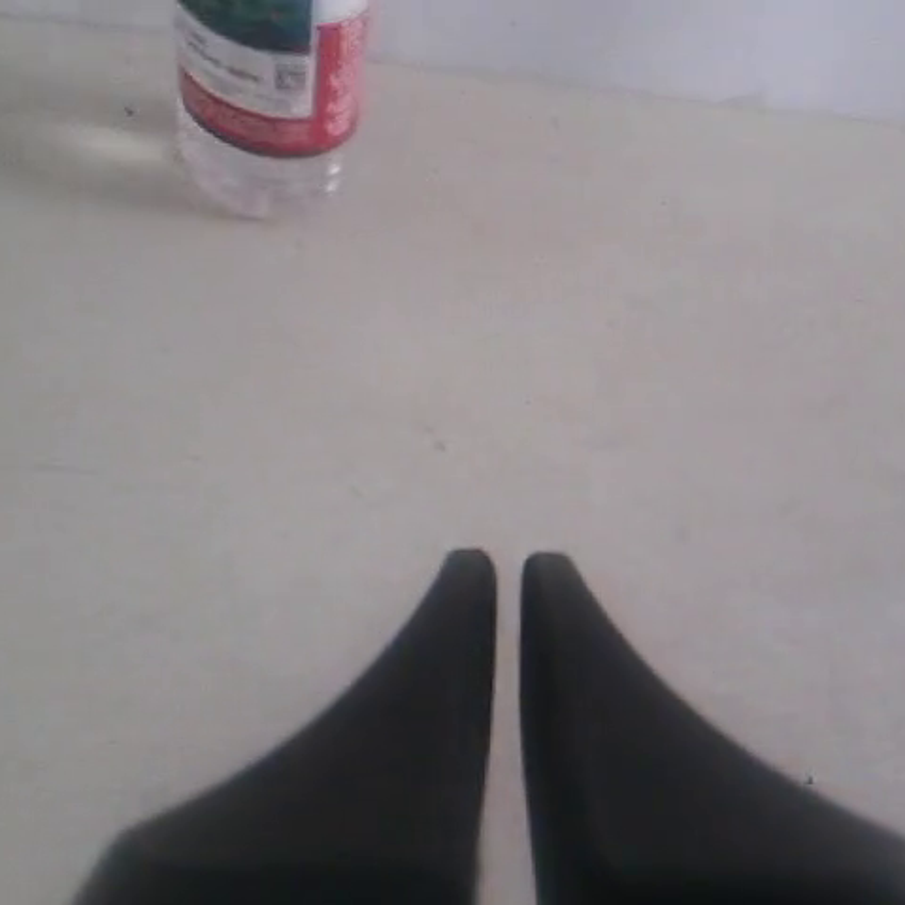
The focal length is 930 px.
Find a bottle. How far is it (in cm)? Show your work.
Pixel: (270, 66)
Edge pixels: (178, 109), (359, 109)
Size in pixels = 359 − 178 = 181 px
True size ≈ 6.2 cm
Depth = focal length × true size ÷ size in pixels = 930 × 6.2 ÷ 181 = 31.9 cm
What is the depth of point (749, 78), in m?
0.472
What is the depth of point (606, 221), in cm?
39.6
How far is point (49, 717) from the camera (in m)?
0.246
